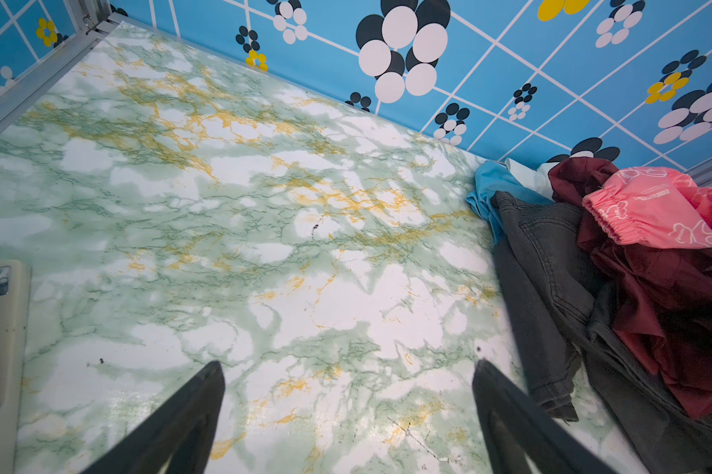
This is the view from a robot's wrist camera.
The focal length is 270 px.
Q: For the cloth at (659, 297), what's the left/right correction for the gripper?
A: right by 14.6 in
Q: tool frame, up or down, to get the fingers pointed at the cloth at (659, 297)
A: down
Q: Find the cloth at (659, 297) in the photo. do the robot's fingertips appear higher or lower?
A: lower
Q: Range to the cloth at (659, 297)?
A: 12.2 in
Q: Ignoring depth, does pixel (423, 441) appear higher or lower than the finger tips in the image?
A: lower
